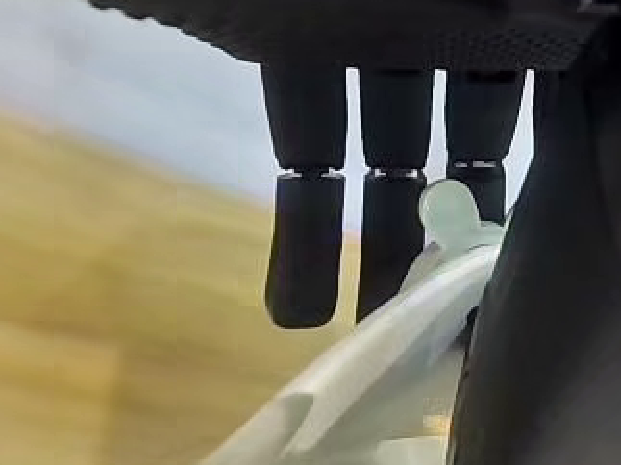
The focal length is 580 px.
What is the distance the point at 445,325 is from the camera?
0.099 metres

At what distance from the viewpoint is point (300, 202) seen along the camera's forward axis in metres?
0.161

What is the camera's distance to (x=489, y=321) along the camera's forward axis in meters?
0.068

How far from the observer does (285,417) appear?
12.0cm

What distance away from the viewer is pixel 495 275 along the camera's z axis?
6.6cm

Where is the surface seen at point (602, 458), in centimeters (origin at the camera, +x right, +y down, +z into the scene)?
(3.0, 2.4, 5.9)

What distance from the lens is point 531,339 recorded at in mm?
58

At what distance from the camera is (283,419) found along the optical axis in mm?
120

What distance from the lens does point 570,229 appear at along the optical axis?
5.0cm

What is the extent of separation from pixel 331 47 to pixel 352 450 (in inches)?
3.11

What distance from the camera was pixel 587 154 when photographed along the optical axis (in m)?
0.048

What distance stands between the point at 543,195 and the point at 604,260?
0.010 metres

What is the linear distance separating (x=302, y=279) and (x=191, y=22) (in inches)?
3.99

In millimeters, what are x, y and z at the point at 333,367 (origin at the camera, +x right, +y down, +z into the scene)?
(5, 25, 112)

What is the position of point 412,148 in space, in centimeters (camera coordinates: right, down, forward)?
(2.7, -2.3, 15.6)
